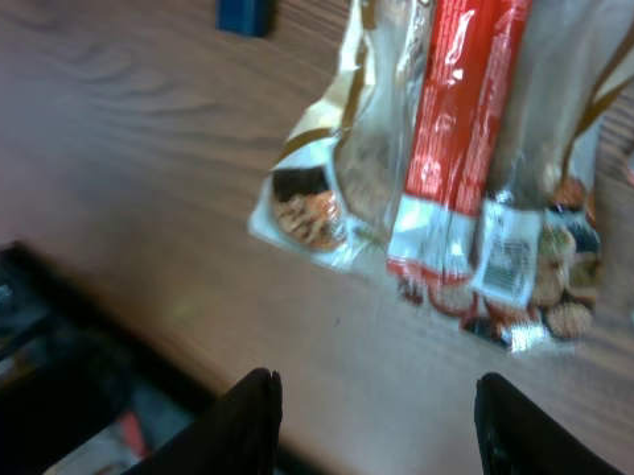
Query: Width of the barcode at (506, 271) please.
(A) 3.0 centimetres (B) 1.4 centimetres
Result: B
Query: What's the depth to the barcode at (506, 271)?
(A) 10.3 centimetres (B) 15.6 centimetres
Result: B
